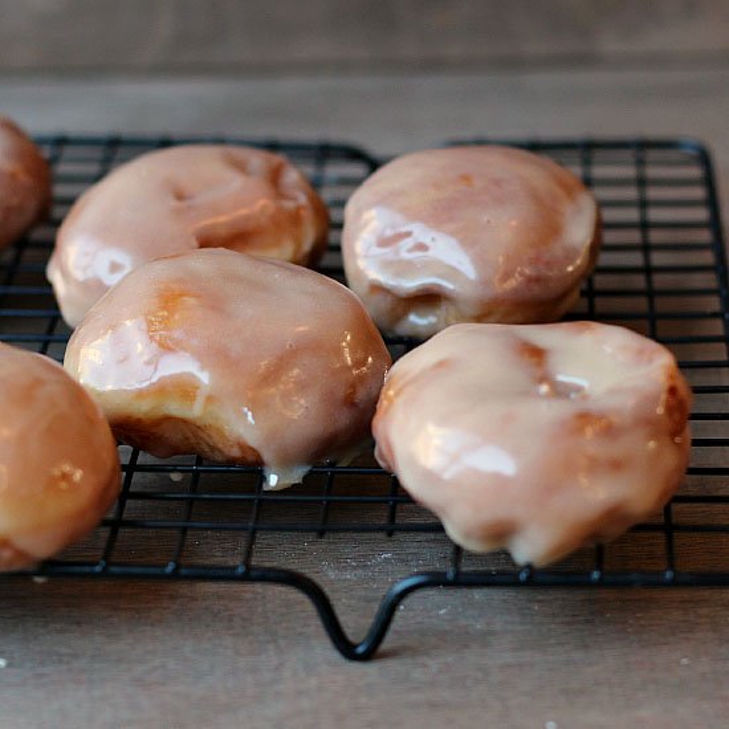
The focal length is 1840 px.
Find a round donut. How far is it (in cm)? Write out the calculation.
Position in the image: (232, 361)
Opposite edges: (70, 339), (381, 382)
Size in pixels = √((381 − 70)² + (382 − 339)²) = 314 px
Actual size ≈ 7.7 cm
Distance = focal length × actual size / size in pixels = 1840 × 7.7 / 314 = 45.1 cm
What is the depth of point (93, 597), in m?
0.45
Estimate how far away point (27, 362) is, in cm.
43.9
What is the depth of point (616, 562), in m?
0.46
